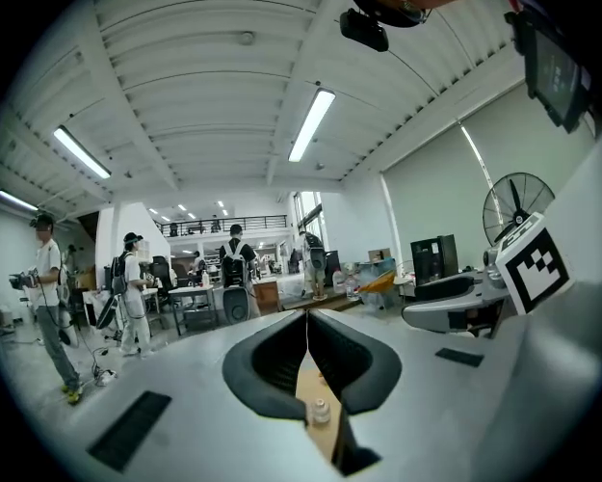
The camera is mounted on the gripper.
[INFO] the spot at (239, 265) z distance from camera (m): 1.61
[INFO] front-most of the spot at (334, 268), the spot at (357, 138): spot at (357, 138)
[INFO] Euclidean the spot at (357, 138)–the spot at (334, 268) (m): 2.76
[INFO] camera depth of the spot at (333, 298) (m): 2.66
[INFO] farther from camera (the spot at (289, 295) vs the spot at (220, 315)): spot at (289, 295)
[INFO] depth of the spot at (255, 181) (m): 2.74
